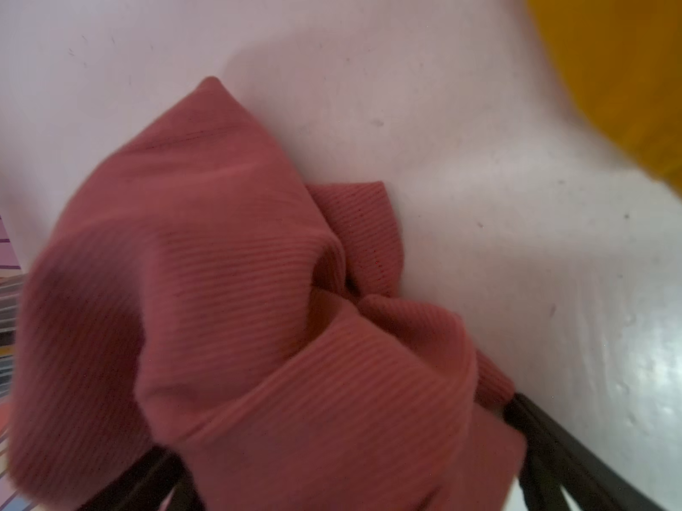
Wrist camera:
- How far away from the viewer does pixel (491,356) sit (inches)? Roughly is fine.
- Roughly 4 inches
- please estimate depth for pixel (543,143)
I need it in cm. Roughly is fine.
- Roughly 7 centimeters
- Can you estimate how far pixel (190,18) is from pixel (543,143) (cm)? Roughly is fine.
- Roughly 15 centimeters
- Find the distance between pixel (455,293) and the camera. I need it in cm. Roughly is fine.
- Roughly 10 centimeters
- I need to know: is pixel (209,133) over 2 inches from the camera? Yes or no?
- Yes
